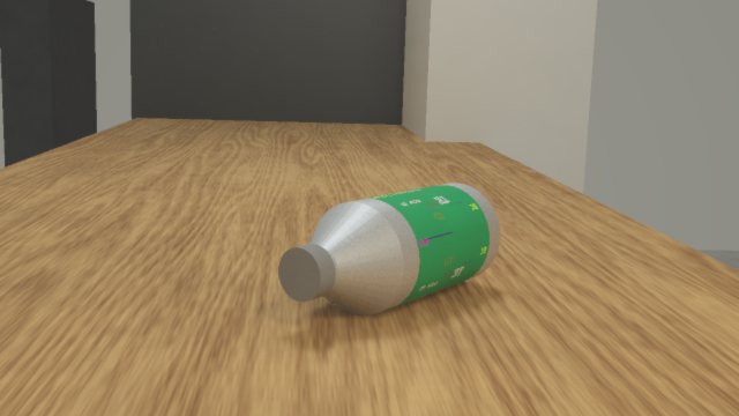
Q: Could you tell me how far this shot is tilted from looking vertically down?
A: 80°
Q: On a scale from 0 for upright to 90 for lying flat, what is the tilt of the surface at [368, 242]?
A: 32°
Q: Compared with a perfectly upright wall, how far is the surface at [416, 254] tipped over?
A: 10°
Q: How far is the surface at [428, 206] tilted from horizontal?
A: 33°
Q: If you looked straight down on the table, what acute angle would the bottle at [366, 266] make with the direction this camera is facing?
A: 36°
